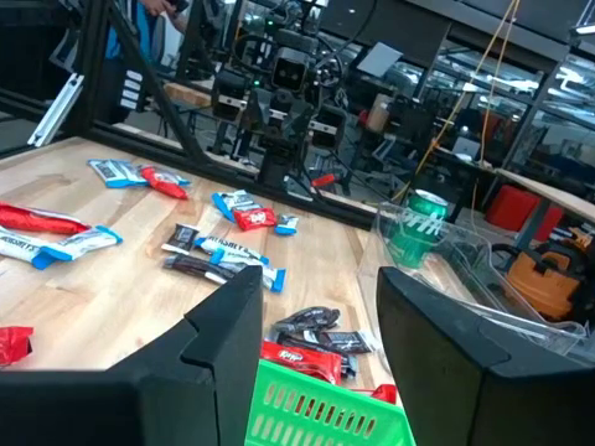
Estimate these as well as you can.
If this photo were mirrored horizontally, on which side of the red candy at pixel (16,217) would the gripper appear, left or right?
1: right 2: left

2

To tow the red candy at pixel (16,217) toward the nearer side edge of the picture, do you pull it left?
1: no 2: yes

2

